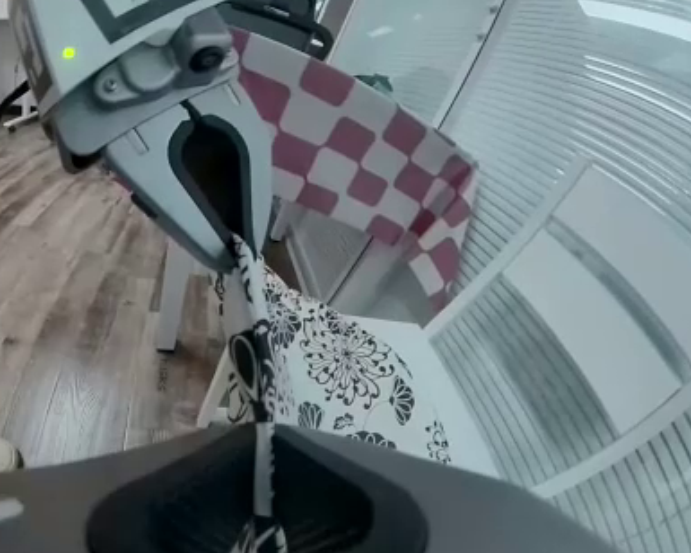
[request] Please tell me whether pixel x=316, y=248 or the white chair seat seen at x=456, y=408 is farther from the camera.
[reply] Pixel x=316, y=248, by depth.
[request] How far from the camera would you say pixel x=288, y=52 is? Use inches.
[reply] The depth is 13.3 inches.
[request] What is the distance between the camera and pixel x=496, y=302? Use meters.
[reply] 0.583 meters or so.
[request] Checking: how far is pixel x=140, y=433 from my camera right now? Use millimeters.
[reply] 447 millimeters, roughly.
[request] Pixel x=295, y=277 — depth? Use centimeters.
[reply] Pixel x=295, y=277 sits about 126.3 centimeters away.
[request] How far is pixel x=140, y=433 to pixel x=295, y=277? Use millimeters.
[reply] It's about 924 millimeters.
